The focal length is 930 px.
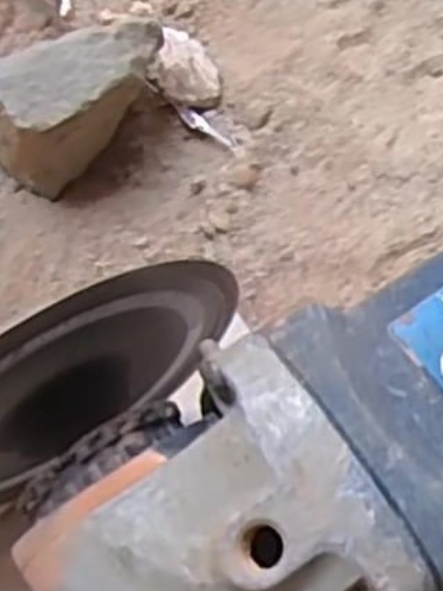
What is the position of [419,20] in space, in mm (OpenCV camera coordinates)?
(107, -148, 489)

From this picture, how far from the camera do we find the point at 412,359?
0.207m

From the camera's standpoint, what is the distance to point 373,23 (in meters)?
0.486

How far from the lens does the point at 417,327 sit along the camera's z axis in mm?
211

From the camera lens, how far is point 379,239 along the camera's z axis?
0.431 metres

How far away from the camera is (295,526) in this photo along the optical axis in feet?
0.597

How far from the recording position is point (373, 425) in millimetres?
190

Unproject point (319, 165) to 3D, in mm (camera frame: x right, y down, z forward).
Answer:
(48, -64, 451)

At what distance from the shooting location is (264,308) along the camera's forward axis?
1.359ft

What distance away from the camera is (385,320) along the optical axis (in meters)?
0.214

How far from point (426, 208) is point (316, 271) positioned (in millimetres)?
64

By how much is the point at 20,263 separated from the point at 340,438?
0.251 metres

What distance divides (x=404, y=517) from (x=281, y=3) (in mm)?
365

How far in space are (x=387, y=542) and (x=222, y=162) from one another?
28.9 centimetres

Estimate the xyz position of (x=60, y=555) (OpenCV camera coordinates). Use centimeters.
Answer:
(-3.2, 5.1, 19.1)

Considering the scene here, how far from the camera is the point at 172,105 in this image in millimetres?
453

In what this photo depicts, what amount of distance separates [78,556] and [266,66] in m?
0.330
